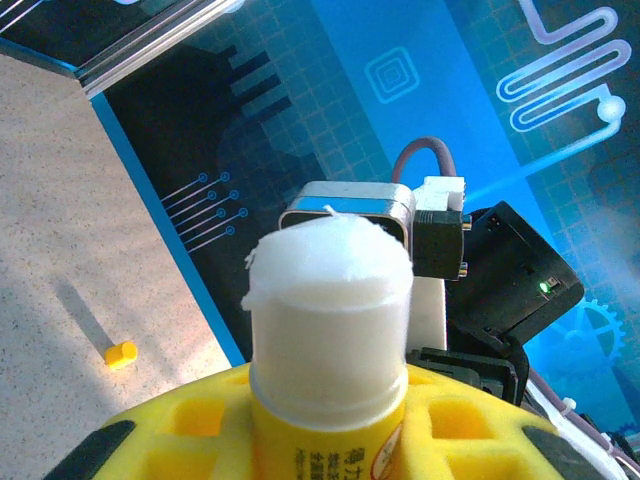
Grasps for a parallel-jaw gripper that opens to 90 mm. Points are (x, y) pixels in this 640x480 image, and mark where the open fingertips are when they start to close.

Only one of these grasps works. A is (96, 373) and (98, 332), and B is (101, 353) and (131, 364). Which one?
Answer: B

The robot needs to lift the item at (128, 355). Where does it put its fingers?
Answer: [[109, 339], [125, 375]]

